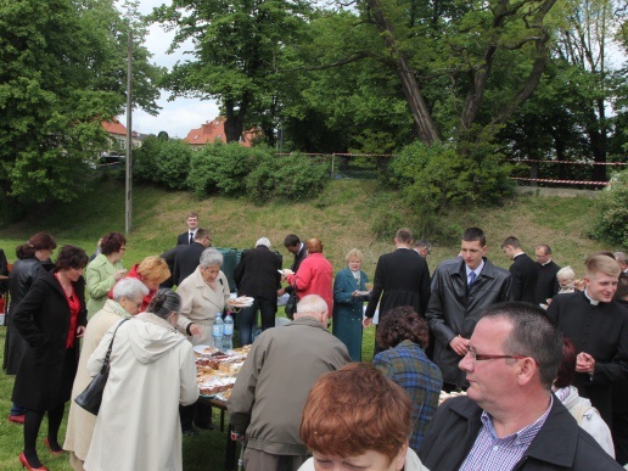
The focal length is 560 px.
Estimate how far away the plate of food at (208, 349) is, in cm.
557.4
